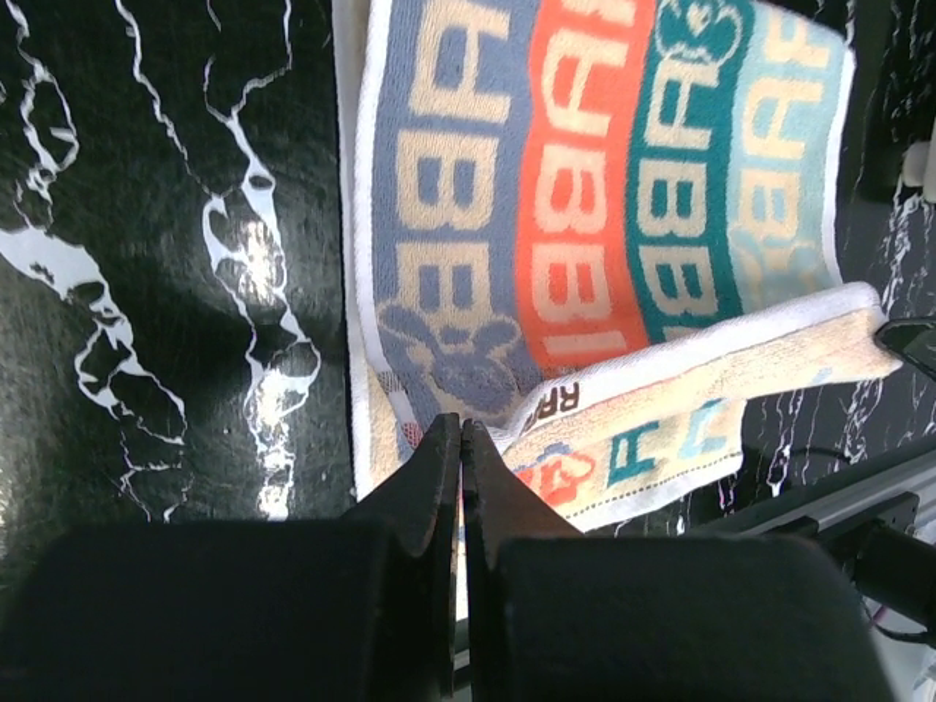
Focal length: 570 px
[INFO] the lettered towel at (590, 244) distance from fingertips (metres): 0.14
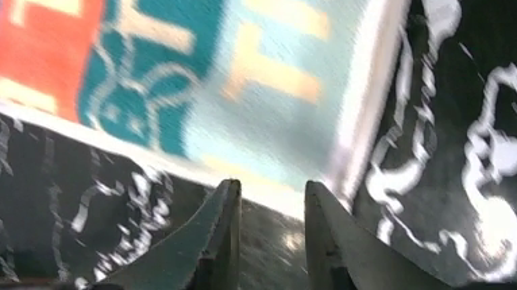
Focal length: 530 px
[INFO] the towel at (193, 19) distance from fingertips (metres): 0.10
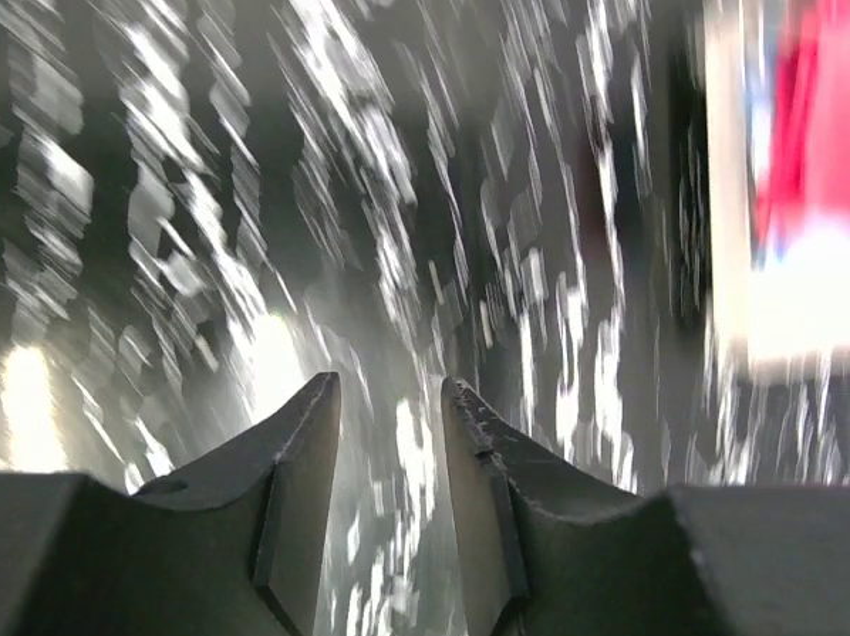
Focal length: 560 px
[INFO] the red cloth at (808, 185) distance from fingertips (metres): 0.42
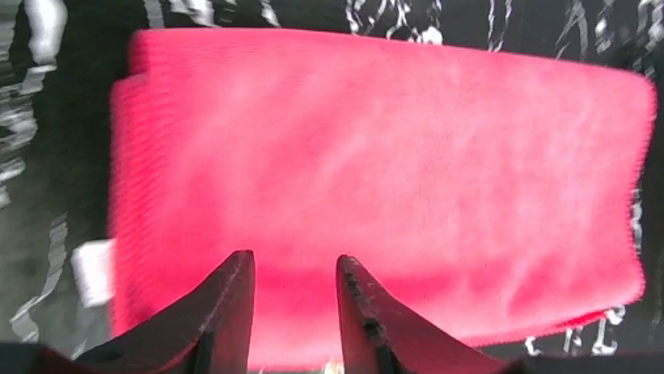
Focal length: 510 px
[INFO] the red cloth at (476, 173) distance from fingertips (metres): 0.16
